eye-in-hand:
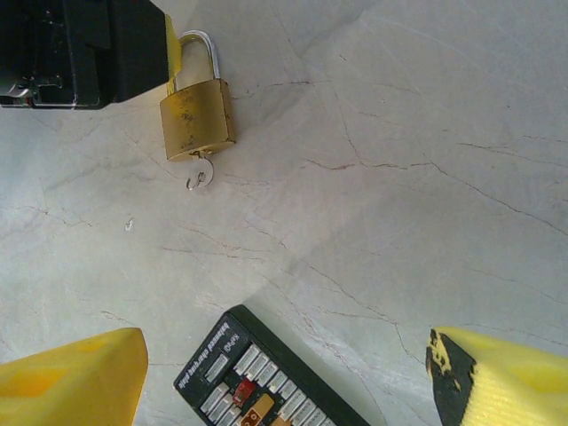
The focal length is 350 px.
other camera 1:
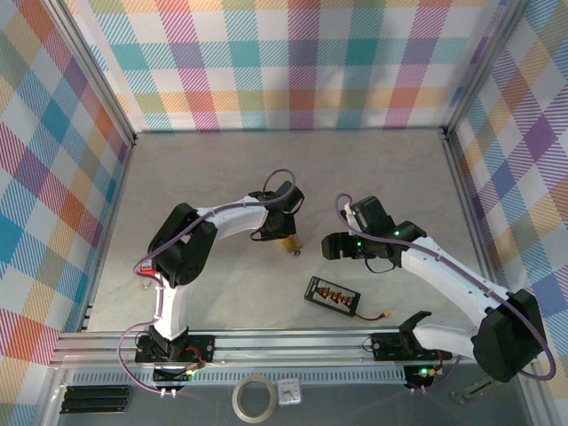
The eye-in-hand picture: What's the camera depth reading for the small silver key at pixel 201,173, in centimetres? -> Approx. 22.9 centimetres.
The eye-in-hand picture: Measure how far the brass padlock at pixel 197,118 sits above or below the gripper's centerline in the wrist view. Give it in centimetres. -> 3.2 centimetres up.
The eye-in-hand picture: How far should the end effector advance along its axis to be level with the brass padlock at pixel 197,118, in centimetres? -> Approx. 14.5 centimetres.
